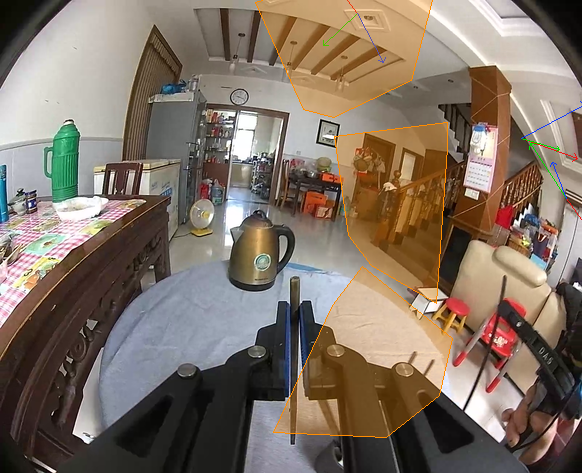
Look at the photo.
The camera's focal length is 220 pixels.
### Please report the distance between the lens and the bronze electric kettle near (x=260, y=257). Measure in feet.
It's roughly 2.1 ft from the lens.

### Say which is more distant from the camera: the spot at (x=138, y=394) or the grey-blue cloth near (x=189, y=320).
I think the grey-blue cloth near (x=189, y=320).

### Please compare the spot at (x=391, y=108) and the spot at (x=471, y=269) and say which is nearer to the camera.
That would be the spot at (x=471, y=269).

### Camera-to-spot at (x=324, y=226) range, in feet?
About 12.6 ft.

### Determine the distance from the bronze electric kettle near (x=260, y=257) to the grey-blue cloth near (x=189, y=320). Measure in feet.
Somewhere around 0.9 ft.

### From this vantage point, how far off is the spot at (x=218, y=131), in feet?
Somewhere near 13.4 ft.

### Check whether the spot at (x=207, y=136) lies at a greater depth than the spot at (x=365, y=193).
no

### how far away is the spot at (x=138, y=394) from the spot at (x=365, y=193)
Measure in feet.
It comes to 17.1 ft.

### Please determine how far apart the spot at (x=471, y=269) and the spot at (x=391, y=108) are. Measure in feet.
Just about 15.3 ft.

